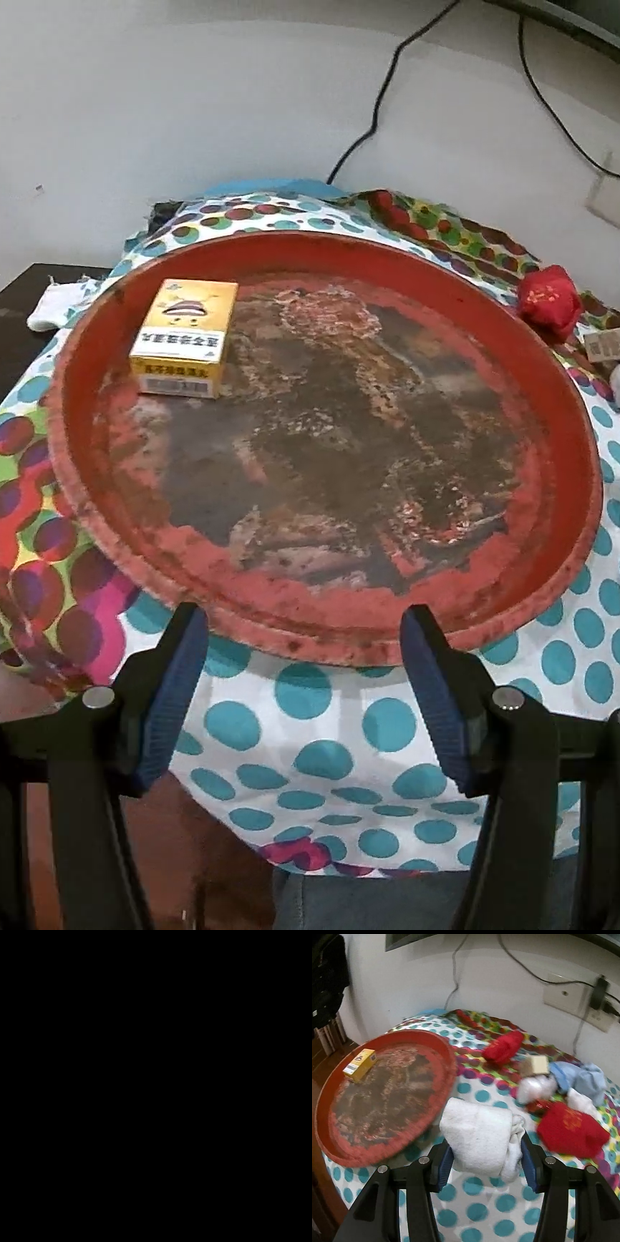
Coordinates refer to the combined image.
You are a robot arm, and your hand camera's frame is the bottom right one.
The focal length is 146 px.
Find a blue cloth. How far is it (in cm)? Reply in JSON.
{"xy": [586, 1078], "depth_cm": 20.6}
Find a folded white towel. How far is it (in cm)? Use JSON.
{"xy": [477, 1132], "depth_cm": 9.2}
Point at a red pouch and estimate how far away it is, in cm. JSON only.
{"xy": [572, 1132], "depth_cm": 15.2}
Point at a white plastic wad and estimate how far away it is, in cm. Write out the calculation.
Pixel: (534, 1085)
Endpoints: (533, 1076), (538, 1099)
Size in the image = sqrt((538 - 533)^2 + (1099 - 1076)^2) = 24 px
True size: about 3.6 cm
Depth = focal length * true size / size in the image = 146 * 3.6 / 24 = 21.9 cm
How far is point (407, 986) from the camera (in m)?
0.398
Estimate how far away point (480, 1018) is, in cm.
37.7
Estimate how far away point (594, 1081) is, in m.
0.197
